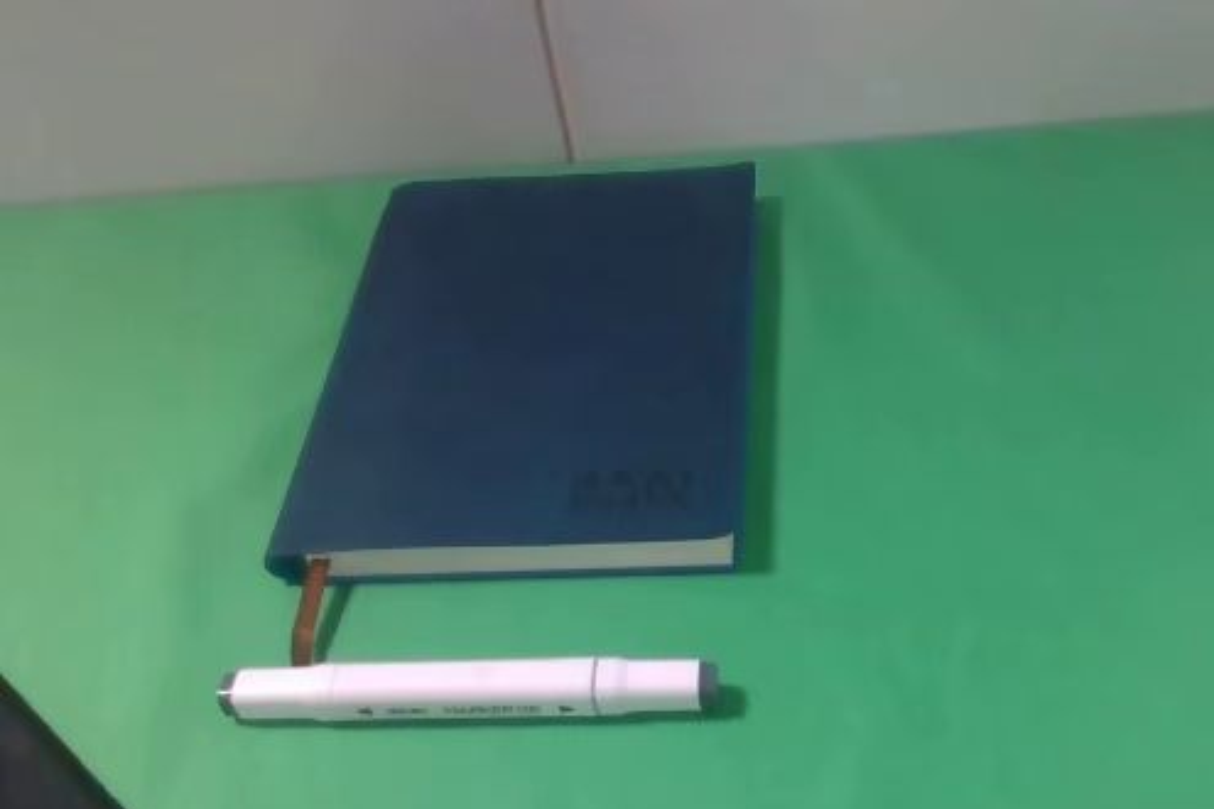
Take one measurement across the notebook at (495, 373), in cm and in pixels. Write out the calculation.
Real size: about 15.8 cm
Edges: (326, 379), (748, 366)
Size in the image = sqrt((748 - 326)^2 + (379 - 366)^2) = 422 px
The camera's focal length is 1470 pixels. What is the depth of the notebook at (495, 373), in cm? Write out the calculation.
Depth = focal length * real size / size in the image = 1470 * 15.8 / 422 = 55.0 cm
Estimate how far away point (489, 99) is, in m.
0.655
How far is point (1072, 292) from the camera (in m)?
0.582
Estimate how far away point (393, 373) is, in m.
0.552
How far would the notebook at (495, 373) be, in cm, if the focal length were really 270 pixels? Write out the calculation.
Depth = focal length * real size / size in the image = 270 * 15.8 / 422 = 10.1 cm
